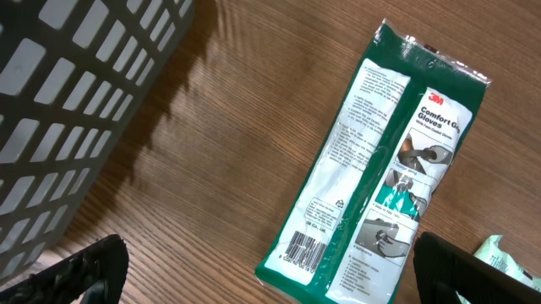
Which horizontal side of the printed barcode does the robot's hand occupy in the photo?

left

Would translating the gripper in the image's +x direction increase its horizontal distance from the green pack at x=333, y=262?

nope

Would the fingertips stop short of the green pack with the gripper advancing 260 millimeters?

nope

